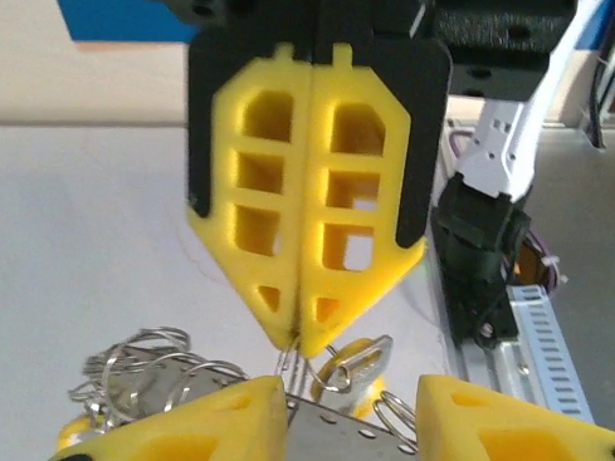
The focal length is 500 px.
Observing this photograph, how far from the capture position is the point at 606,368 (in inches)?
18.93

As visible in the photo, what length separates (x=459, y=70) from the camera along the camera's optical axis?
0.407ft

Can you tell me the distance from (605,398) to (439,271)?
207 millimetres

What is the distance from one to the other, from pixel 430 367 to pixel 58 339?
38.5 cm

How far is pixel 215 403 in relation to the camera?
0.266 feet

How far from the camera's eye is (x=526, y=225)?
47.7cm

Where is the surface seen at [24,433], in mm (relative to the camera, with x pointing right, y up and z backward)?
(-254, -183, -467)

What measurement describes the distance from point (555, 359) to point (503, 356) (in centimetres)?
5.3

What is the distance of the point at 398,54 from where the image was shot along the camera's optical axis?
0.088 meters

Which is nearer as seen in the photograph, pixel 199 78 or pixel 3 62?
pixel 199 78

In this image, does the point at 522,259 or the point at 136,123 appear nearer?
the point at 522,259

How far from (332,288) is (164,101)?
0.759m

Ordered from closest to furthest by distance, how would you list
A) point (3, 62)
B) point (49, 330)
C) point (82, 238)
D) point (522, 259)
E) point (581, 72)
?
point (49, 330)
point (522, 259)
point (82, 238)
point (581, 72)
point (3, 62)

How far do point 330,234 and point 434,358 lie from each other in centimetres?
43.6

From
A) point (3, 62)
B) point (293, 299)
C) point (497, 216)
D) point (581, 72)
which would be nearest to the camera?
point (293, 299)

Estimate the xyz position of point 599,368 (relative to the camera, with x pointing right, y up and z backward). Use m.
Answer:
(0.296, -0.140, -0.481)

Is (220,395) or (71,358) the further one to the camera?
(71,358)

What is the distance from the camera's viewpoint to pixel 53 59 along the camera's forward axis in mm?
750

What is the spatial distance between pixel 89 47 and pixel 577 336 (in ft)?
2.457

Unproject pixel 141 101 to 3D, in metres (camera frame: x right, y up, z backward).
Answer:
(-0.261, 0.205, -0.794)

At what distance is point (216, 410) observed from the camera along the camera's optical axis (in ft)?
0.259

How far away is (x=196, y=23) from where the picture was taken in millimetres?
127

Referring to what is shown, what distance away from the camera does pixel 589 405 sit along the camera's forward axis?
45.7 cm
